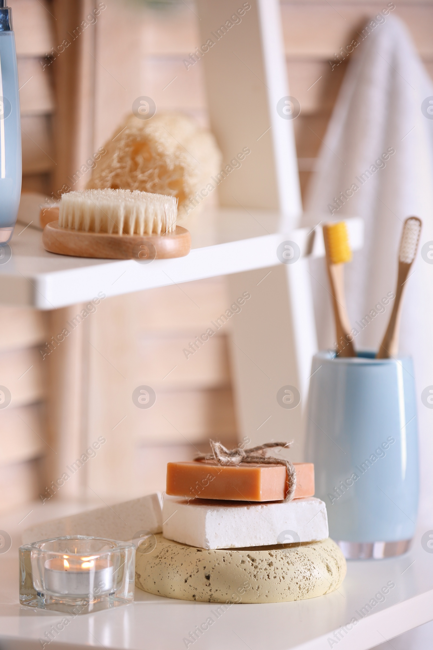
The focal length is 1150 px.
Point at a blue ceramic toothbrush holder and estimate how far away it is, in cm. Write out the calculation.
Pixel: (365, 450)
Edges: (359, 353), (376, 558)
Size in the image = √((376 − 359)² + (558 − 353)²) = 206 px
True size ≈ 12.1 cm
Distance = focal length × true size / size in the image = 1150 × 12.1 / 206 = 67.5 cm
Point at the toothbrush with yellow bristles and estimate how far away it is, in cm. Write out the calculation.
Pixel: (337, 282)
Edges: (334, 223), (344, 356)
Size in the image = √((344 − 334)² + (356 − 223)²) = 133 px
True size ≈ 8.2 cm
Distance = focal length × true size / size in the image = 1150 × 8.2 / 133 = 70.9 cm
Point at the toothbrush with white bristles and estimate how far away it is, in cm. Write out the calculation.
Pixel: (402, 278)
Edges: (386, 358), (415, 216)
Size in the image = √((415 − 386)² + (358 − 216)²) = 145 px
True size ≈ 8.7 cm
Distance = focal length × true size / size in the image = 1150 × 8.7 / 145 = 69.0 cm
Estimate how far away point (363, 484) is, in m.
0.678
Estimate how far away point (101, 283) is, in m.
0.549
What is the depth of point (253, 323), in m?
0.787
